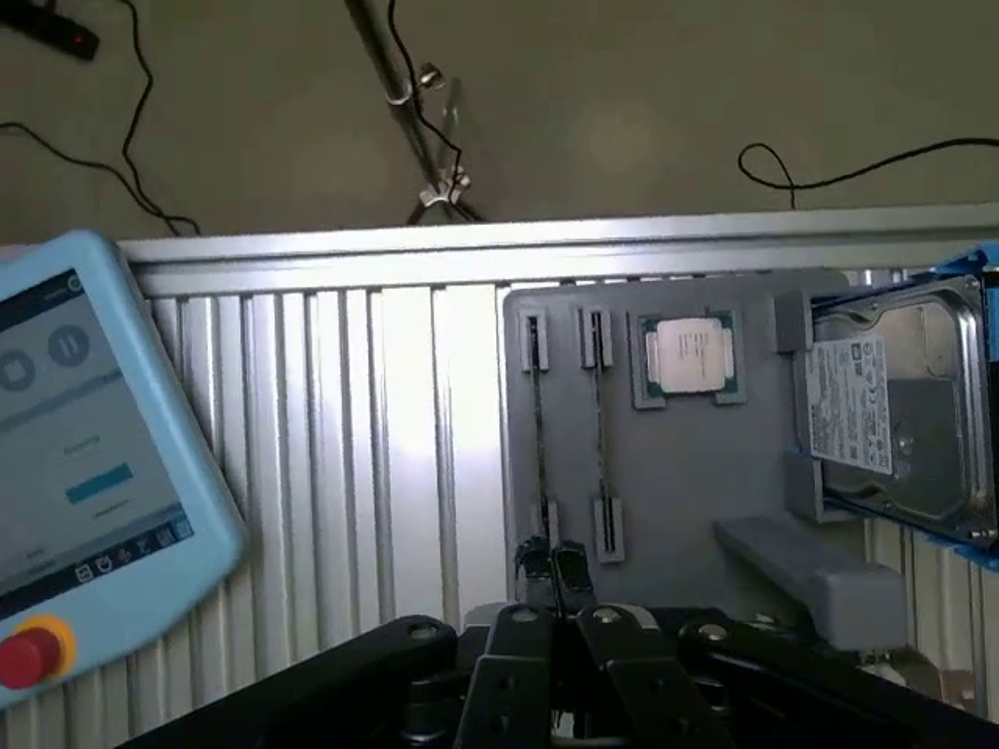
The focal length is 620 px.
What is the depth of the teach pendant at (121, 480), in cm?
34.6
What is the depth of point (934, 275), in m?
0.23
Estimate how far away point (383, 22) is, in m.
0.41
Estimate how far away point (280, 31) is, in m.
1.24
